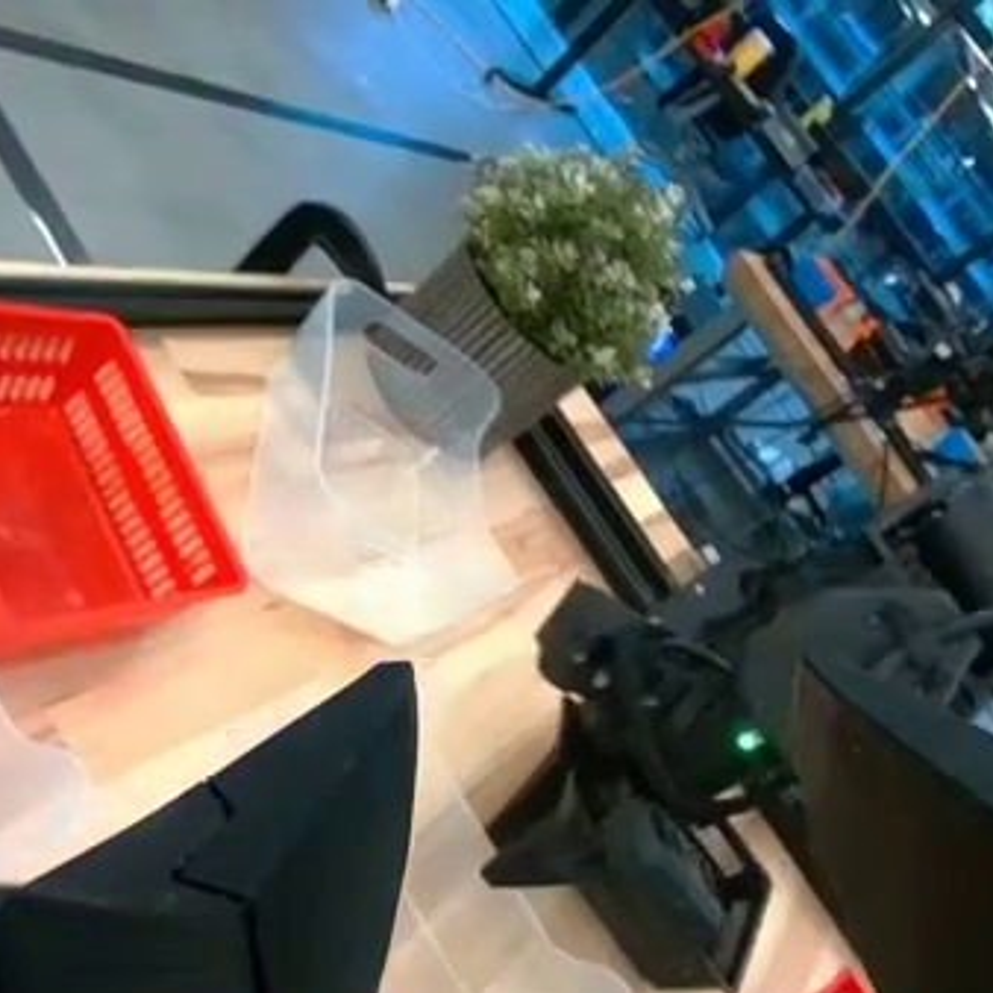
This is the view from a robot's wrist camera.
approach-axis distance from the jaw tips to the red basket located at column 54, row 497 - 32.8 cm
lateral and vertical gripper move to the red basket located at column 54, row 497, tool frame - Left by 22.9 cm, then down by 7.8 cm
